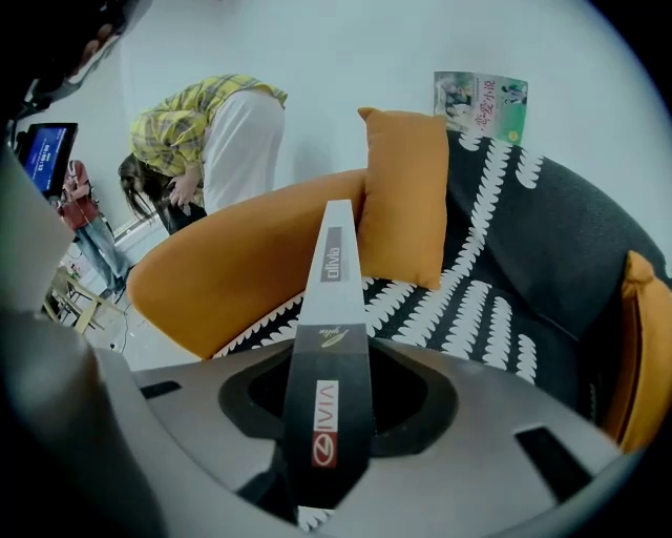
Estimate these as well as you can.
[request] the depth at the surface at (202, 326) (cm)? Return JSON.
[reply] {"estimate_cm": 17.5}
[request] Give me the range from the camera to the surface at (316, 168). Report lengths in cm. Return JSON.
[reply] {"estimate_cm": 68.4}
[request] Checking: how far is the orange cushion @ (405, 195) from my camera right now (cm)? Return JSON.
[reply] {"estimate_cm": 23.1}
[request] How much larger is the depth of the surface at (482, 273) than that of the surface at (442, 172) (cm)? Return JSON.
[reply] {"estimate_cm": 5.1}
